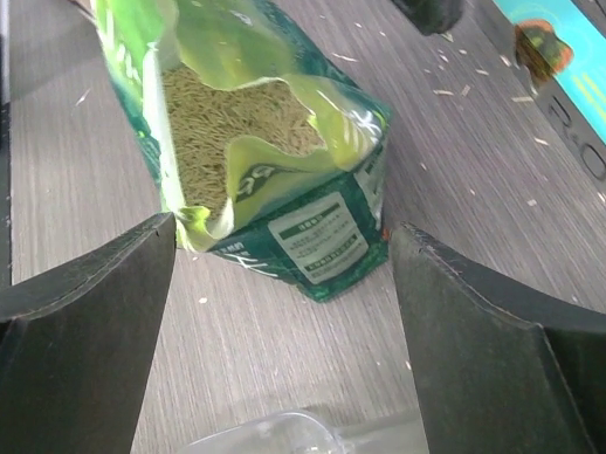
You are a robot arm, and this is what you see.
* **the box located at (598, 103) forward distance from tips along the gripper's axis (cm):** 13.0
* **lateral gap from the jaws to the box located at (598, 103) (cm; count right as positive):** 19.1
